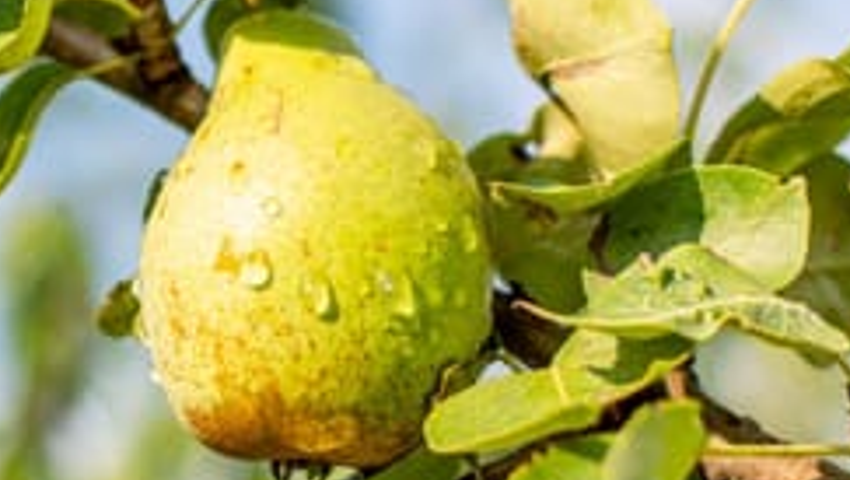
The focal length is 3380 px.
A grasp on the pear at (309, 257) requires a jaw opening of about 6 centimetres.
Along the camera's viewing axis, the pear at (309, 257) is 58 centimetres out.
